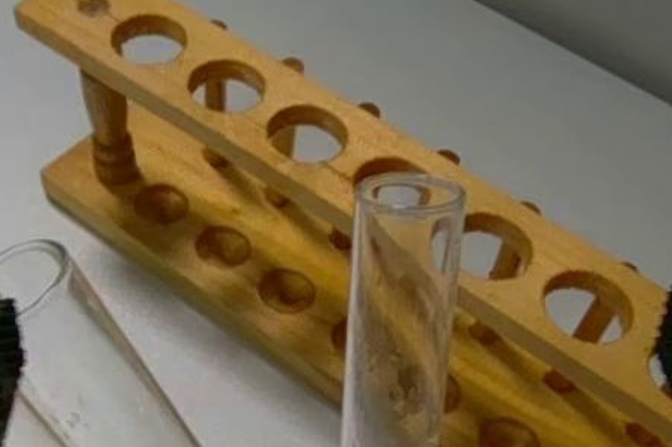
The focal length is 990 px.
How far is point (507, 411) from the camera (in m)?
0.31
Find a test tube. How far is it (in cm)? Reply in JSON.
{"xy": [407, 232], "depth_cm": 15.1}
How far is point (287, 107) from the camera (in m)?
0.27
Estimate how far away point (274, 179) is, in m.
0.26
